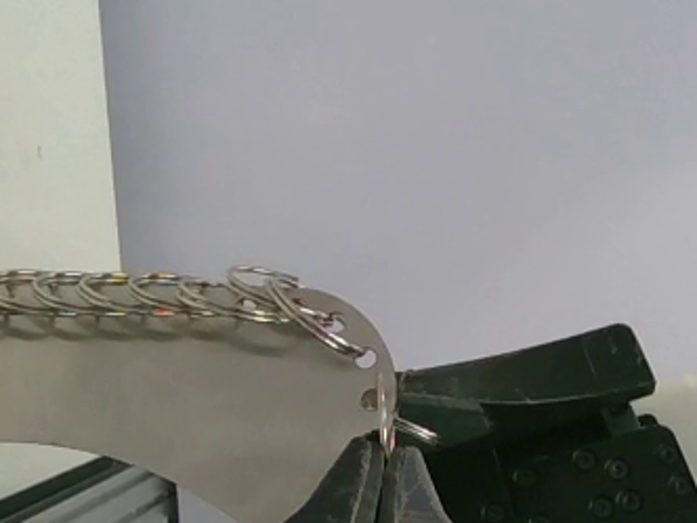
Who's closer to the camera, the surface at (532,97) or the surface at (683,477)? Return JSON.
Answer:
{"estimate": "surface at (683,477)"}
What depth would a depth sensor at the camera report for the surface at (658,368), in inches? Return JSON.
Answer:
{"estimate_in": 27.9}
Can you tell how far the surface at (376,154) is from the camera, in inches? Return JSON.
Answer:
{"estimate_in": 30.1}
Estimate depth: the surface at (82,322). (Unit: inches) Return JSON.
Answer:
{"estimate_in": 7.6}
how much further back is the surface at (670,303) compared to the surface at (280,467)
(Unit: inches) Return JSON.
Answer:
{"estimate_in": 21.1}
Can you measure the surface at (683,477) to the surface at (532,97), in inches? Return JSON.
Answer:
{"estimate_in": 21.9}
